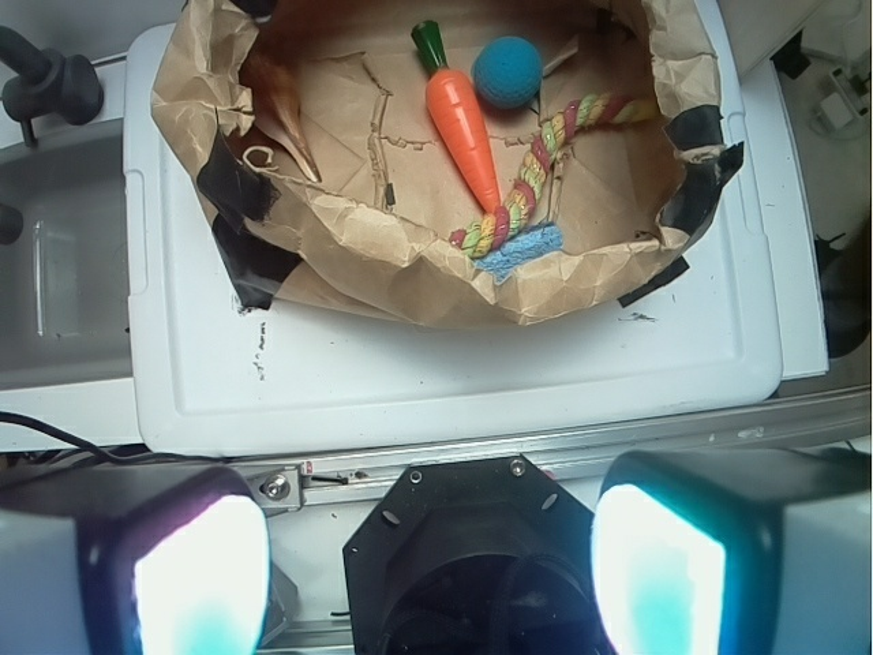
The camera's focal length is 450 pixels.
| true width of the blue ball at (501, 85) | 4cm |
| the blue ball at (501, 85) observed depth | 27cm |
